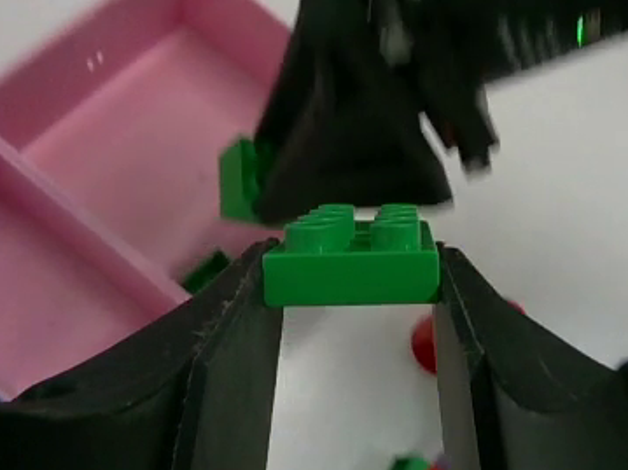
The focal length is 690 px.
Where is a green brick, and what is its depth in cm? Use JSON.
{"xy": [336, 261], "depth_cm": 12.6}
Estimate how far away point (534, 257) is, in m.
0.450
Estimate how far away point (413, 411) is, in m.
0.385
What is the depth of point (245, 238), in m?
0.391
